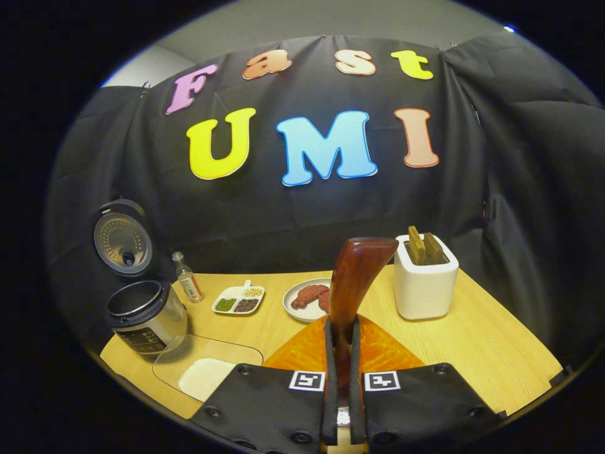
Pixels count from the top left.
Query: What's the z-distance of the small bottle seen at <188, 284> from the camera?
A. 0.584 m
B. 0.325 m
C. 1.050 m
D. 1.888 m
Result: A. 0.584 m
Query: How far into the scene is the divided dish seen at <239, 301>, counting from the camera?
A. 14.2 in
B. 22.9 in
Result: B. 22.9 in
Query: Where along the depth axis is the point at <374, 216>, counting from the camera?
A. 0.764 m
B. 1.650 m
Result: A. 0.764 m
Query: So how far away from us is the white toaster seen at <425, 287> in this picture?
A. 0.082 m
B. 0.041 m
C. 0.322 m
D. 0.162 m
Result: C. 0.322 m
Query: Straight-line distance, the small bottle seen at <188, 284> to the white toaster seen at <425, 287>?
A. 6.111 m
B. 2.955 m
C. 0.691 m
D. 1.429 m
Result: C. 0.691 m
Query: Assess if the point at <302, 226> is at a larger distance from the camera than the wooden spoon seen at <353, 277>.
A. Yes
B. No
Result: A. Yes
